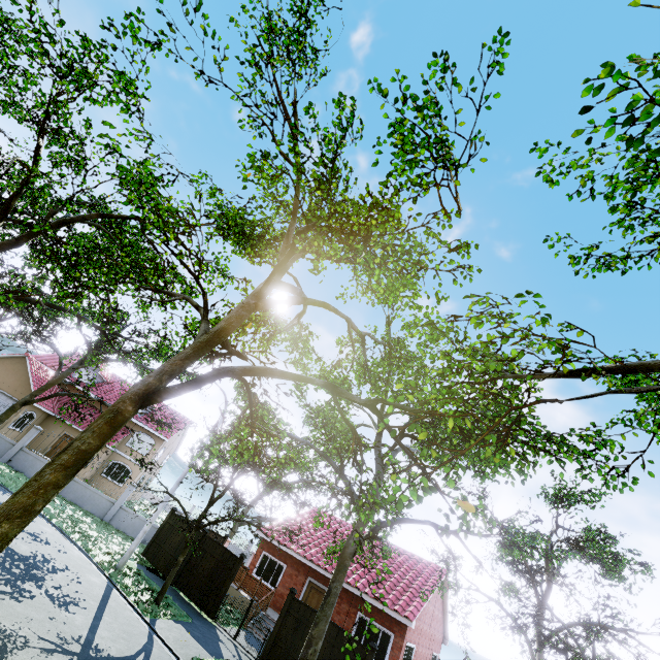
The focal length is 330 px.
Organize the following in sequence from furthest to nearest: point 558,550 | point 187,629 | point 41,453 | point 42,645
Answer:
point 41,453, point 558,550, point 187,629, point 42,645

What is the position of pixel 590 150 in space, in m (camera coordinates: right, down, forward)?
(4.83, -3.34, 6.12)

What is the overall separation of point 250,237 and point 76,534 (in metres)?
16.1

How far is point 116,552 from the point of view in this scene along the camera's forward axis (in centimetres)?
1638

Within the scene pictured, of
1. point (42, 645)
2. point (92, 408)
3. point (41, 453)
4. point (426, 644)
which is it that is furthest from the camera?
point (92, 408)

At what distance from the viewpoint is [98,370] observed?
111 feet

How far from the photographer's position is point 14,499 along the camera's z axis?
5.38 metres

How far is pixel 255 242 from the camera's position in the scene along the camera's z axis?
11492 mm

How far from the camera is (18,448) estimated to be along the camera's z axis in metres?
21.2

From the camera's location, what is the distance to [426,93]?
6160mm

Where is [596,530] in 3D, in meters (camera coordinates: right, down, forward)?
(14.89, 11.21, 18.44)

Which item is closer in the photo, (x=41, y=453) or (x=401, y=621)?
(x=401, y=621)

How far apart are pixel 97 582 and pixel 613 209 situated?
19.1 m

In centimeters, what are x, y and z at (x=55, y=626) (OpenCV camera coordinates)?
(-689, 743, 827)

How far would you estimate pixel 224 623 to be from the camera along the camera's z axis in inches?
594

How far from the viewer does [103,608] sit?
10516 millimetres

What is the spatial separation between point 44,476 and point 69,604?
24.1 feet

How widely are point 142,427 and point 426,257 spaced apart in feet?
112

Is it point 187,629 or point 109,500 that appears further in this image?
point 109,500

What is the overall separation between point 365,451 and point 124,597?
11673 mm

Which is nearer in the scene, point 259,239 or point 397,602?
point 259,239

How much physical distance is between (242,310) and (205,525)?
11.5m

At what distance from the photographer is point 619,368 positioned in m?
5.36
